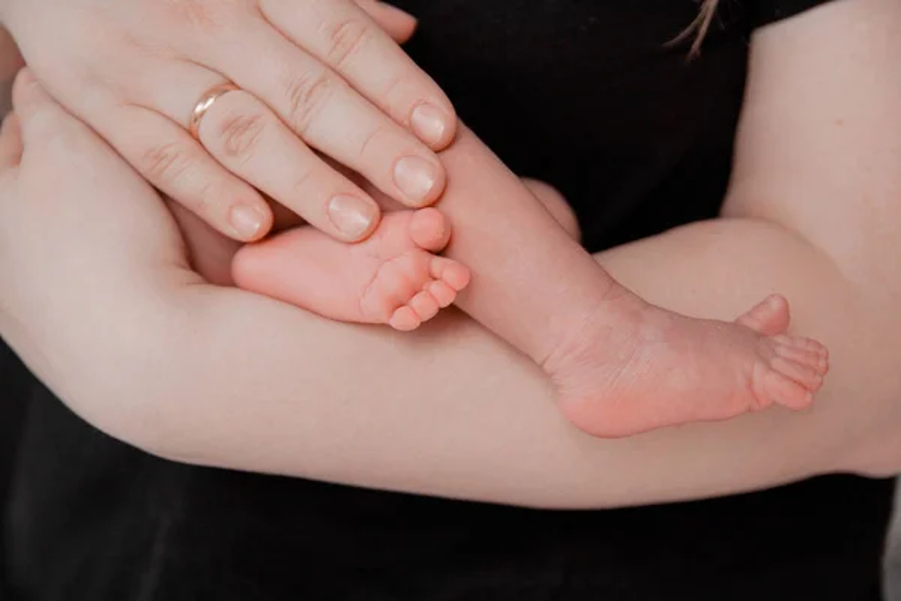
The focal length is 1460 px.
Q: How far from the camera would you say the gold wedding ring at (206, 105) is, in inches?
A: 17
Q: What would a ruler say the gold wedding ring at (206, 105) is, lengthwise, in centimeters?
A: 2
